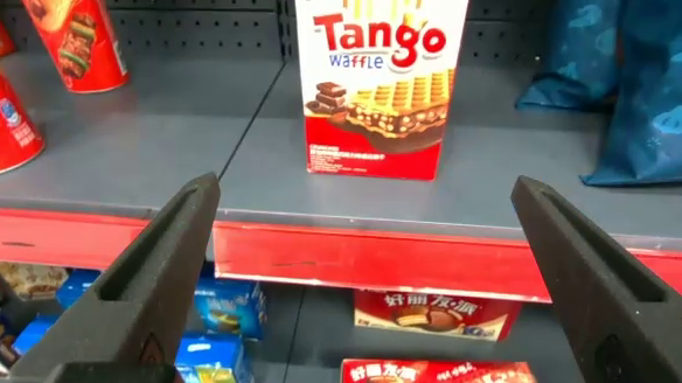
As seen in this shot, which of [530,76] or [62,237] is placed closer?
[62,237]

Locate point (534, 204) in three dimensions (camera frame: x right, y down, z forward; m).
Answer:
(0.057, 0.004, 0.111)

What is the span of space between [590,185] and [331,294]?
1.641ft

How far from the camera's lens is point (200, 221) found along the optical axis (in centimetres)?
10.7

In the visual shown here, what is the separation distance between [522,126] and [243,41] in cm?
35.6

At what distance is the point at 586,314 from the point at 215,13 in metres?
0.514

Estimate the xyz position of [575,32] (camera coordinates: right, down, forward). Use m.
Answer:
(0.221, -0.151, 0.358)

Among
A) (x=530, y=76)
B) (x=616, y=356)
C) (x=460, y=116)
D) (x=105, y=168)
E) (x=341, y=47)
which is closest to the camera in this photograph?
(x=616, y=356)

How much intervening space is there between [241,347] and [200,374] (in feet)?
0.194

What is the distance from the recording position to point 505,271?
10.11 inches

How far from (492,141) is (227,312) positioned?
1.514 ft

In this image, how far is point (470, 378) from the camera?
48.0 centimetres

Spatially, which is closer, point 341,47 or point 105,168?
point 341,47

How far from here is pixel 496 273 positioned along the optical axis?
258 millimetres

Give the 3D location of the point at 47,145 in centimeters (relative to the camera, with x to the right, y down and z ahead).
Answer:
(-26.6, -4.2, 34.2)

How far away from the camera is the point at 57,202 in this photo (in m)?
0.278

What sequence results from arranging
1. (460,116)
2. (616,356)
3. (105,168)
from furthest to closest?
(460,116) > (105,168) > (616,356)

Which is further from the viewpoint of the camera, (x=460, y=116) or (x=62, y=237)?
(x=460, y=116)

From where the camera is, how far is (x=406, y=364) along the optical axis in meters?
0.502

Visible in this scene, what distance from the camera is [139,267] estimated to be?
84 millimetres

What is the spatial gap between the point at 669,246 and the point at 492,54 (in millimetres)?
324

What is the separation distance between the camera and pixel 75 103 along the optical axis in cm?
40.7

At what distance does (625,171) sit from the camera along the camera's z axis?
28.0 centimetres
